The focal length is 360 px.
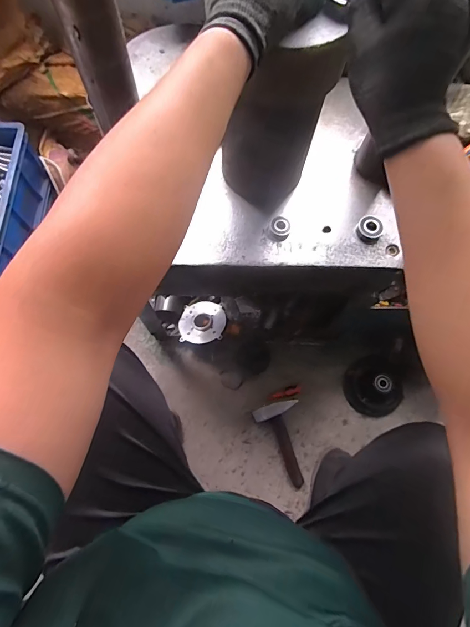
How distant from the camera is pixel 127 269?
22.8 centimetres

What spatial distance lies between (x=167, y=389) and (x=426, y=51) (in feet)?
2.720

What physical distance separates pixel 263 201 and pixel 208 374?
510 millimetres

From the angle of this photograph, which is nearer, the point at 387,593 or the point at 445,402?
the point at 445,402

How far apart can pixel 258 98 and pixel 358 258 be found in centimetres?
26.9

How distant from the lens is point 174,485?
520mm

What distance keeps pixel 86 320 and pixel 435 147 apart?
0.948ft

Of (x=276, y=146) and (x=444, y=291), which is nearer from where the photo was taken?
(x=444, y=291)

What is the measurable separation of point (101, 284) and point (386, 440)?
0.446m

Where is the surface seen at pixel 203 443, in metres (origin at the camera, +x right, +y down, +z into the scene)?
(-0.081, 0.322, 0.902)

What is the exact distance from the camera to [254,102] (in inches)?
17.25

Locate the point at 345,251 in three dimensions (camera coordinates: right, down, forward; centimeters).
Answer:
(16.9, -9.6, 56.6)

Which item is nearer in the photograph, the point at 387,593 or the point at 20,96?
the point at 387,593

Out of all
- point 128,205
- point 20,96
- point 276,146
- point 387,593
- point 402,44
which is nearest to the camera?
point 128,205

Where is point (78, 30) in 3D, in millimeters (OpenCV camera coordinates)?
(-166, -298, 377)

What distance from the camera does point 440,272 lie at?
29.7 cm

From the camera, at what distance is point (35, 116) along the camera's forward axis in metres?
0.914

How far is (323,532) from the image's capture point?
0.484 m

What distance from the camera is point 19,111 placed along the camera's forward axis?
892mm

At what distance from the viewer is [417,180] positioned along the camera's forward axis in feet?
0.995

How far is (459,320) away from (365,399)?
680mm

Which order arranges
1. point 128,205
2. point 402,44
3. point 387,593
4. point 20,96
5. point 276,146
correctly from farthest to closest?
point 20,96
point 276,146
point 387,593
point 402,44
point 128,205

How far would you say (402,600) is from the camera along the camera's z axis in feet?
1.280
